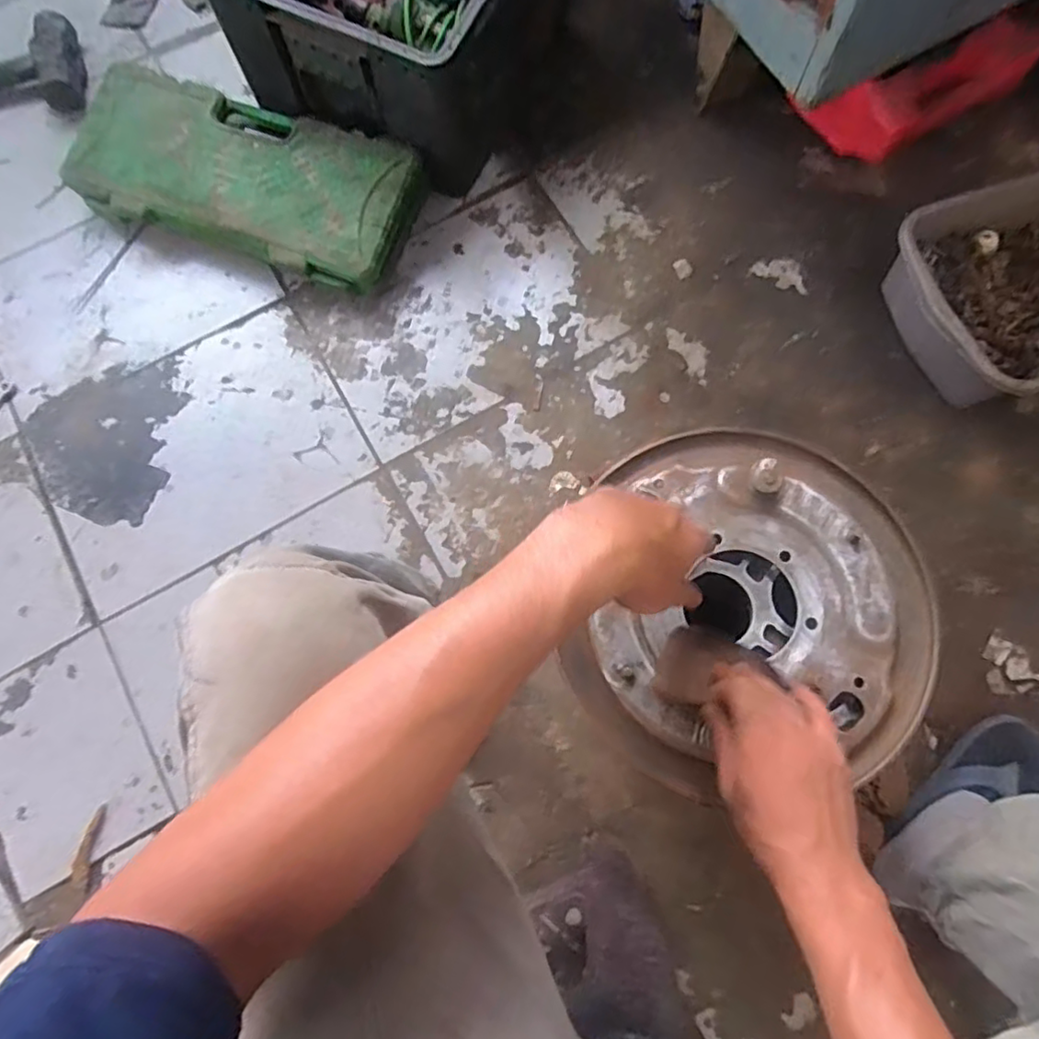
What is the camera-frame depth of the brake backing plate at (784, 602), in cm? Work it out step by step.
Edge pixels: (562, 650), (941, 647)
Actual size across the line of sight: about 30.9 cm
Apparent size = sqrt((941 - 562)^2 + (650 - 647)^2) = 379 px
Focal length: about 630 px
Depth = focal length * actual size / apparent size = 630 * 30.9 / 379 = 51.4 cm
